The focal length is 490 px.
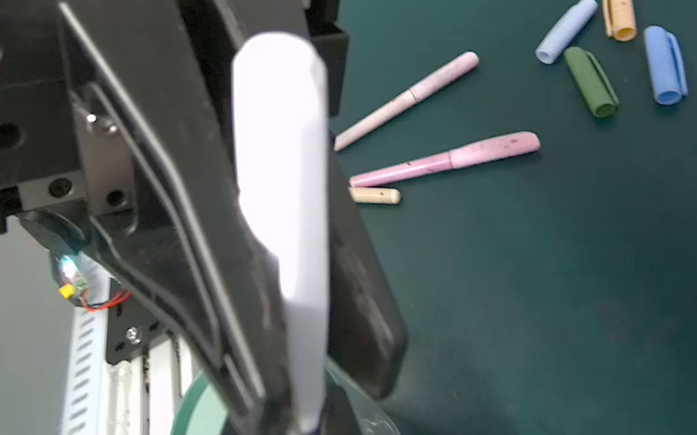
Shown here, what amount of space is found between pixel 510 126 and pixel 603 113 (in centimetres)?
5.8

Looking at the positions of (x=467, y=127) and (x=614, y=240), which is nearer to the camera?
(x=614, y=240)

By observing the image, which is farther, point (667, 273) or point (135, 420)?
point (135, 420)

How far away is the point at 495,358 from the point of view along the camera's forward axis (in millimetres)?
304

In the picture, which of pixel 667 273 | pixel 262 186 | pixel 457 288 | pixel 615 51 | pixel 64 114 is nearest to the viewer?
pixel 262 186

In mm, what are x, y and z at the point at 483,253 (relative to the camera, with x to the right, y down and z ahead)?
(84, 18, 335)

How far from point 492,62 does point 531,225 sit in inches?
5.62

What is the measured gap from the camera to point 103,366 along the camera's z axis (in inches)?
16.54

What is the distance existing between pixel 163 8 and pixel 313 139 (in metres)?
0.045

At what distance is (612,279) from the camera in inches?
11.75

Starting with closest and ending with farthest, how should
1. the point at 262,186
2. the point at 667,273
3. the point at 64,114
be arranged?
1. the point at 262,186
2. the point at 64,114
3. the point at 667,273

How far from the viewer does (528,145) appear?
0.345 m

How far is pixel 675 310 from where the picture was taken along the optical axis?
0.281 m

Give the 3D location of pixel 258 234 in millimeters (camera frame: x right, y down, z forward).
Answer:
(-13, 2, 70)

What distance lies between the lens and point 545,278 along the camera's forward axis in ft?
1.027

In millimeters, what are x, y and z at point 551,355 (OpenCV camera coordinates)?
(107, 66, 294)

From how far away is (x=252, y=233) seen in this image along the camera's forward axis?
2.77 inches

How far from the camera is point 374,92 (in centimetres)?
44.4

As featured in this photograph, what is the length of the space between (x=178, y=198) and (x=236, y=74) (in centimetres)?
2.0

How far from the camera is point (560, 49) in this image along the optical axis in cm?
37.5

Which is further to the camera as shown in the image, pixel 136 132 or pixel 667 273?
pixel 667 273

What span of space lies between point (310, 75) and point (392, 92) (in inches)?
15.08

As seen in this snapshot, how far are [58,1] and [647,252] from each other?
31.0cm
